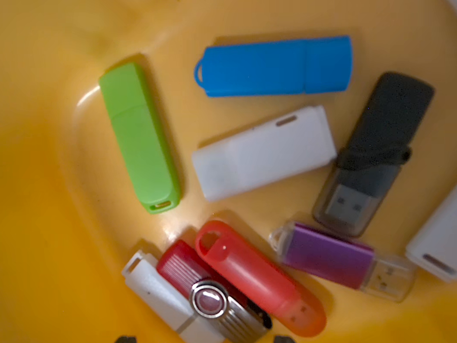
Edge to edge, how wide is the grey swivel-cap usb flash drive @ [376, 152], in cm? Leave out the unit.
2.0

Judging by the image, how wide do you think the purple drive @ [344, 261] is, in cm? Leave out the unit.
1.7

